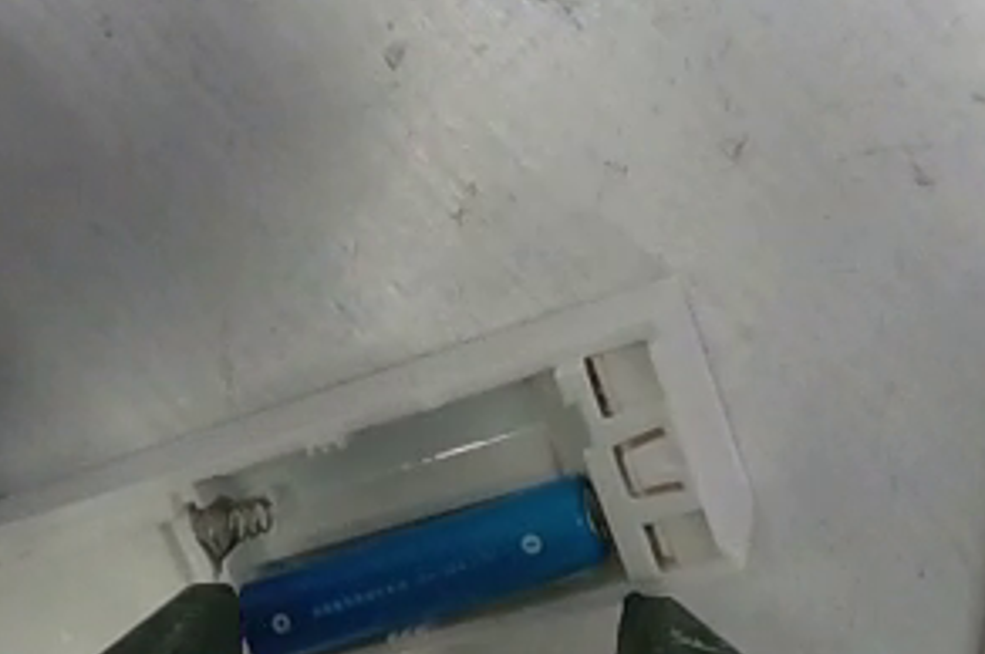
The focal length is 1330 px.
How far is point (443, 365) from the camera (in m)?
0.161
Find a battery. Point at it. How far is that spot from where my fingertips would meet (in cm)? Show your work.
Where the fingertips would meet: at (421, 625), depth: about 14.9 cm
Battery: at (430, 571), depth: about 15.3 cm
Forward = object depth - fingertip depth = 15.3 - 14.9 = 0.4 cm
Right of the fingertips: about 0.1 cm
Down from the fingertips: about -0.6 cm
Total distance = sqrt(forward^2 + right^2 + down^2) = sqrt(0.4^2 + 0.1^2 + (-0.6)^2) = 0.7 cm
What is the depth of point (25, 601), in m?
0.182
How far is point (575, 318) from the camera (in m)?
0.156
